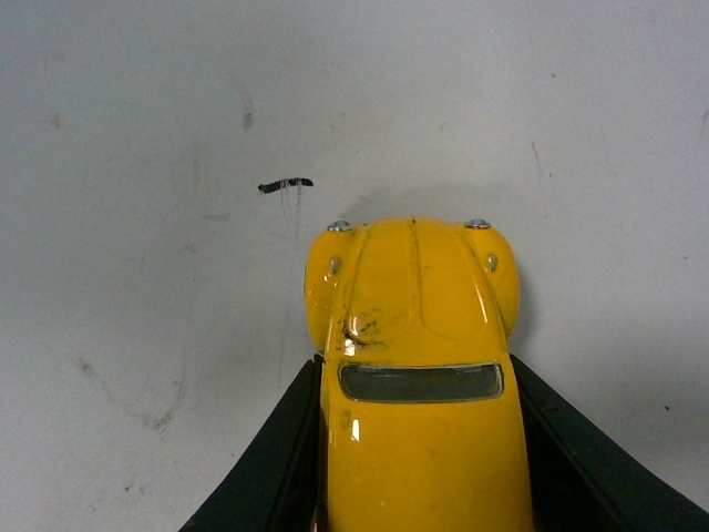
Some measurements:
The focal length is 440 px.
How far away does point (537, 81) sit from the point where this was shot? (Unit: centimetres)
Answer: Its depth is about 13.8 cm.
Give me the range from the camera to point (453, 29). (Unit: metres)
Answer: That's 0.141 m.
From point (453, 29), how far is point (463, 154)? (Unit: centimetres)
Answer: roughly 4.5 cm
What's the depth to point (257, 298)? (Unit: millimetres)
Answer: Around 117 mm.
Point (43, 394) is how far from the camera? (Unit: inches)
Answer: About 4.3 in.
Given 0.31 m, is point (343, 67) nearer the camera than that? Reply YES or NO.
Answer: YES.
